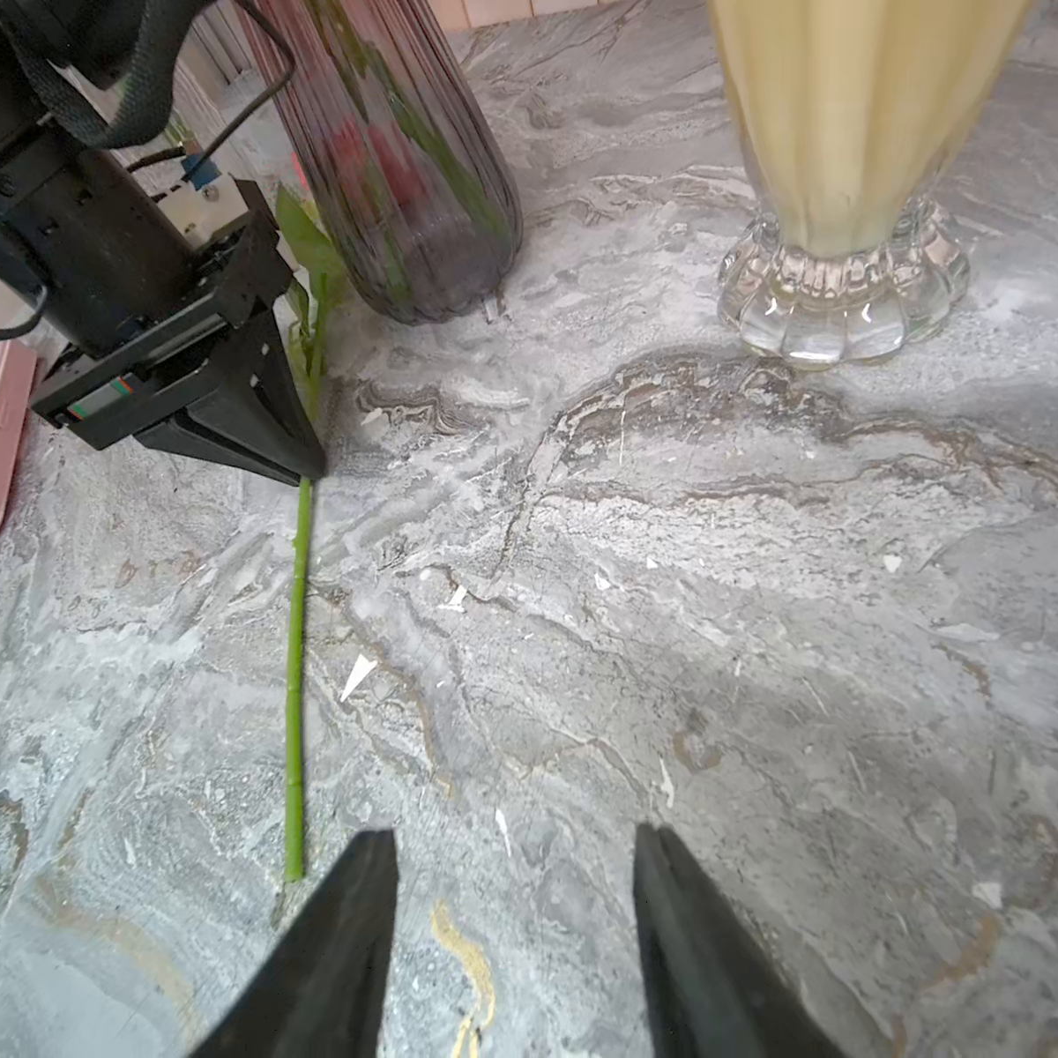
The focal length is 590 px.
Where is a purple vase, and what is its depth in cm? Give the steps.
Pixel: (397, 148)
Opposite edges: (306, 178), (476, 105)
Span in pixels = √((476 - 306)² + (178 - 105)²) = 185 px
Real span ≈ 8.7 cm
Distance from the camera = focal length · real span / span in pixels = 590 · 8.7 / 185 = 27.7 cm
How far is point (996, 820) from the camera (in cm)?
15.5
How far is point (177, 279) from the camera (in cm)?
22.0
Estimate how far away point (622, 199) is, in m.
0.331
